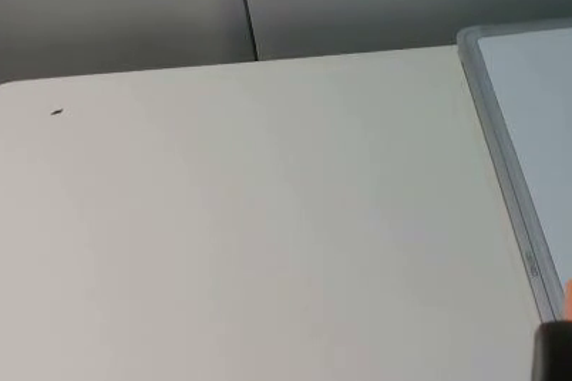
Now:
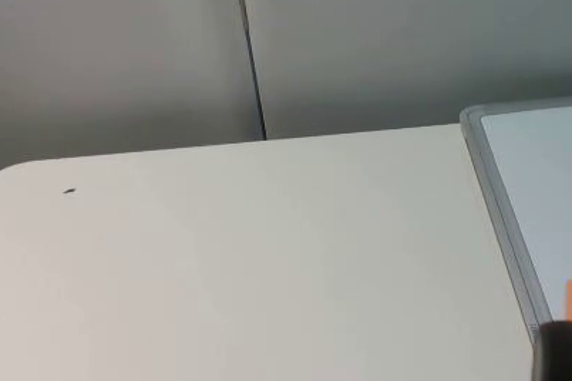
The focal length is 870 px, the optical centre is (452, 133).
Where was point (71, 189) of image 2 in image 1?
[59, 110]
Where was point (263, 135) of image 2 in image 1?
[255, 55]
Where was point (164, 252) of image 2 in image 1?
[154, 177]
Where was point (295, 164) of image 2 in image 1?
[287, 87]
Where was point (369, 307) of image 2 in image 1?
[363, 236]
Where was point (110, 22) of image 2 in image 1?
out of view
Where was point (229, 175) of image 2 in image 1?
[220, 98]
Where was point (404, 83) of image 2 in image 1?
[399, 2]
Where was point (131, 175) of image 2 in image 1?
[119, 97]
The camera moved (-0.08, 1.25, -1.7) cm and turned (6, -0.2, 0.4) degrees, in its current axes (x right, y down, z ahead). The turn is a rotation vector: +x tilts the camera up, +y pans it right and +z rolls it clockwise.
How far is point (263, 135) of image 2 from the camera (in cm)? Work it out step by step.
Match in image 1: (255, 55)
Lens distortion: small
Without the rotation = (255, 55) rotated by (-6, 0.2, -0.4) degrees = (259, 148)
Shift in y = 148 - 135 = 13 px
Pixels from centre = 148 - 133 = 15 px
Depth = (focal length * move down - pixels from centre * move ahead) / shift = (870 * 1.25 - 15 * (-1.7)) / 13 = (1087.5 - (-25.5)) / 13 = 1113 / 13 = 85.6 cm
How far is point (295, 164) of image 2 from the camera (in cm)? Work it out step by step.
Match in image 1: (287, 87)
Lens distortion: small
Without the rotation = (287, 87) rotated by (-6, 0.2, -0.4) degrees = (290, 179)
Shift in y = 179 - 164 = 15 px
Pixels from centre = 179 - 133 = 46 px
Depth = (focal length * move down - pixels from centre * move ahead) / shift = (870 * 1.25 - 46 * (-1.7)) / 15 = (1087.5 - (-78.2)) / 15 = 1165.7 / 15 = 77.7 cm
